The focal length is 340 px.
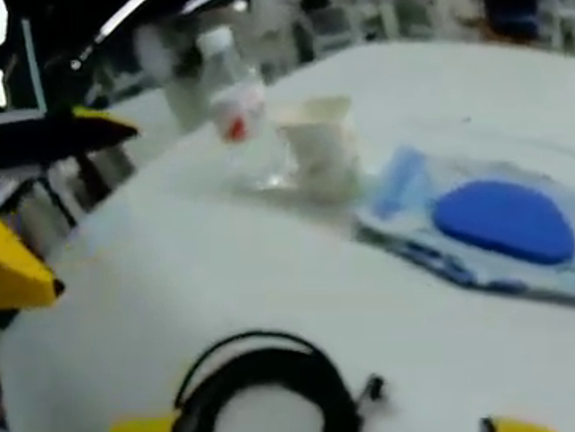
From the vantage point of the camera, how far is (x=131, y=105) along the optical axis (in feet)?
6.024

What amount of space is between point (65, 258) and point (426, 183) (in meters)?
0.498

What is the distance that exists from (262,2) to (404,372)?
3419 millimetres

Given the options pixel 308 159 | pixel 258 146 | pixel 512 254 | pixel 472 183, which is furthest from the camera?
pixel 258 146

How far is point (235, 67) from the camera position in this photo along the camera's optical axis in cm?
29.5

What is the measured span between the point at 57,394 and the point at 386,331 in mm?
292

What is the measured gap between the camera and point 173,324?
24.5 cm

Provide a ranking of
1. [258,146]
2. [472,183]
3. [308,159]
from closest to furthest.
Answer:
[472,183], [308,159], [258,146]

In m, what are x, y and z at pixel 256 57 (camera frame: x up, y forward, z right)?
(1.449, 2.842, -0.310)

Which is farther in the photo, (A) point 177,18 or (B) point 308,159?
(A) point 177,18

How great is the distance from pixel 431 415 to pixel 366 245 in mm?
136

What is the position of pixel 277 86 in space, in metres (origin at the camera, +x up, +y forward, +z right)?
(0.311, 0.769, -0.030)

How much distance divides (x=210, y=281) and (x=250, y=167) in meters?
0.130

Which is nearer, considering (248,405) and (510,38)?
(248,405)

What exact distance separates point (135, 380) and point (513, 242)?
286mm

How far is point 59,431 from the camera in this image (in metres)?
0.193

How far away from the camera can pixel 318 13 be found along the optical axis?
251.6cm

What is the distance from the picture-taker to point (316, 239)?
26.9cm

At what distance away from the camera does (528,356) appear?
13.5 centimetres

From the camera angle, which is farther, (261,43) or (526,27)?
(261,43)

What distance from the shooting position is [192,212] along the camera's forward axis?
0.383 m

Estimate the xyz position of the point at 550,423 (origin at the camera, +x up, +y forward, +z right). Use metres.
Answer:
(-0.095, 0.102, 0.125)

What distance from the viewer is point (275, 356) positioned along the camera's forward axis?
0.602 ft
